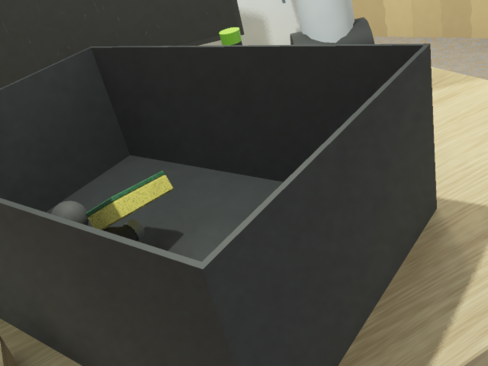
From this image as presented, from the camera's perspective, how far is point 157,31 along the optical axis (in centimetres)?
104.9

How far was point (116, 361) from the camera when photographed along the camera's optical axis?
0.511m

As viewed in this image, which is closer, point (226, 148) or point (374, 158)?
point (374, 158)

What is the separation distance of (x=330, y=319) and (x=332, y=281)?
0.119ft

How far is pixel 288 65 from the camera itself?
27.67 inches

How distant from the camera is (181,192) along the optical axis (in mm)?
867

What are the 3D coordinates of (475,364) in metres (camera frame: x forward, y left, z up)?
(0.495, -0.216, -0.169)

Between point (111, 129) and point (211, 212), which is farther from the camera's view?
point (111, 129)

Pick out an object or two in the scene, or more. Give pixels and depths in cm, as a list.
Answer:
- sponge (129,201): 66.5 cm

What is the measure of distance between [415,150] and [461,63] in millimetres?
2696

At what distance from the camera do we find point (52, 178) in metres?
0.910

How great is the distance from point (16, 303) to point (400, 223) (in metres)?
0.445

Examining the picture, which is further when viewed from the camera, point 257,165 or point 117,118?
point 117,118

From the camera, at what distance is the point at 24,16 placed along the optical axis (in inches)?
40.08

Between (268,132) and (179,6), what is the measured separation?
39.4 centimetres

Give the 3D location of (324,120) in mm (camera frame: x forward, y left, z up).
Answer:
(715, -108, 85)

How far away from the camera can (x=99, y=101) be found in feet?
3.160

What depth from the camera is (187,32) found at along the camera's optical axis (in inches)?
41.46
